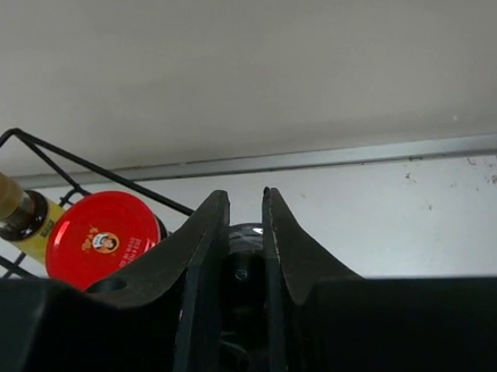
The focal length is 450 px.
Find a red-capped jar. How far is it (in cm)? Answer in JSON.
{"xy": [109, 228], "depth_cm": 25.8}
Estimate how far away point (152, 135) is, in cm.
55.5
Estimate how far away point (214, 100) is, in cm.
50.0
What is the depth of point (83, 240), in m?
0.255
